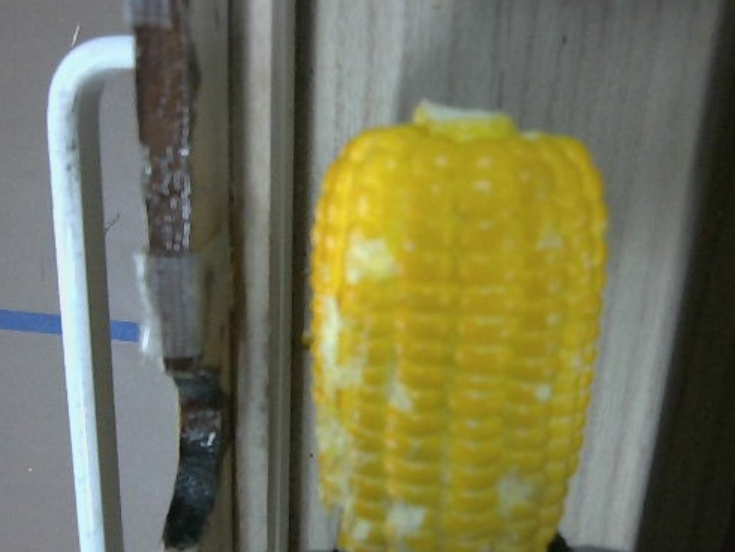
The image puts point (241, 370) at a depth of 17.1 centimeters.
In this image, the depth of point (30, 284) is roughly 33.4 centimeters.
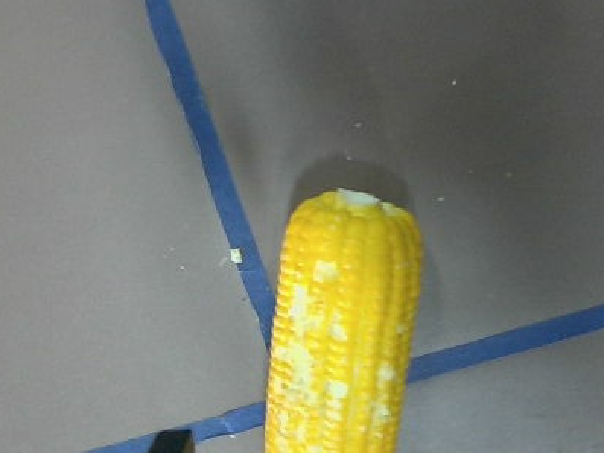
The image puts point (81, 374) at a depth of 30.1 centimeters.
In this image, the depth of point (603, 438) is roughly 28.9 centimeters.
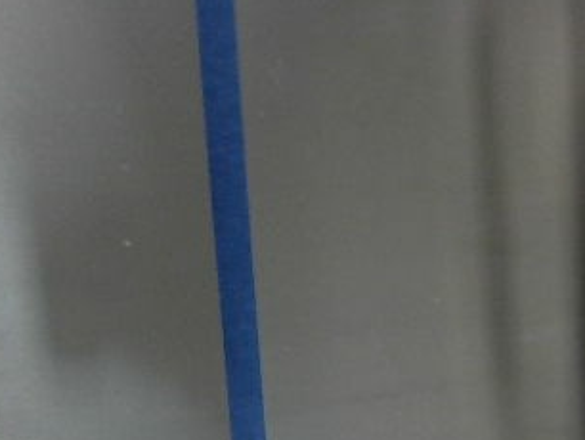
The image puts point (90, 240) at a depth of 24.0 centimeters.
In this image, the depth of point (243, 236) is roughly 24.8 centimeters.
